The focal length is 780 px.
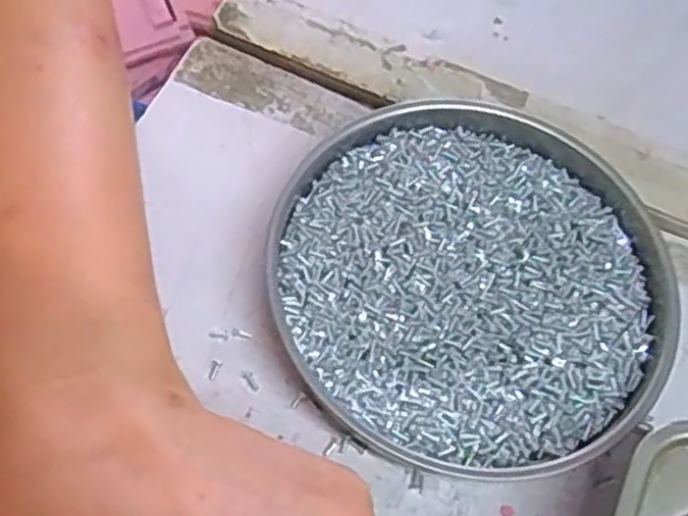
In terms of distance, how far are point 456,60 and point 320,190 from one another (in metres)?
0.092

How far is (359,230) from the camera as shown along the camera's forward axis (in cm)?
28.1

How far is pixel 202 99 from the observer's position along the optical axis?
31.6 centimetres

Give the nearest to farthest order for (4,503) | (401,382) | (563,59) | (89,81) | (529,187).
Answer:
1. (4,503)
2. (89,81)
3. (401,382)
4. (529,187)
5. (563,59)

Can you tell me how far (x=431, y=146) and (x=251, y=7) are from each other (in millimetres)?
104

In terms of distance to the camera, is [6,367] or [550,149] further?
[550,149]

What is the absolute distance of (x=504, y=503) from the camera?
0.259m

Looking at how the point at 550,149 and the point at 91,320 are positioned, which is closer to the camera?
the point at 91,320

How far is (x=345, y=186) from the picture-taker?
0.288 meters

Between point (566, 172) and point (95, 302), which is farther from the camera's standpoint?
point (566, 172)

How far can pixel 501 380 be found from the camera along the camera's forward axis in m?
0.265

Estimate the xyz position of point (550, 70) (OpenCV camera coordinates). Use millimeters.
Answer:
(86, -78, 333)

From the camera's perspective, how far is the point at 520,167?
0.300 metres

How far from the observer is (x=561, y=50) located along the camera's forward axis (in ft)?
1.115

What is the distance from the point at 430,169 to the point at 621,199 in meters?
0.070

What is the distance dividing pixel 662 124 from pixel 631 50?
0.124 feet

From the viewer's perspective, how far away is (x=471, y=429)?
25.4cm

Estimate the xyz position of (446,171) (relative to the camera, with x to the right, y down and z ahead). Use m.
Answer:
(0.038, -0.032, 0.294)

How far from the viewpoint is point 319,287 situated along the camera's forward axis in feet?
0.891

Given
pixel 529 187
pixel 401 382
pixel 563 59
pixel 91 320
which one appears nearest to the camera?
pixel 91 320

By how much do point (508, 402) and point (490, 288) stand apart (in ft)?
0.146

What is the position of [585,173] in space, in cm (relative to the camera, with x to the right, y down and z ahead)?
(9.0, -3.1, 29.9)

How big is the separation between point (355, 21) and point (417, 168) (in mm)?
82
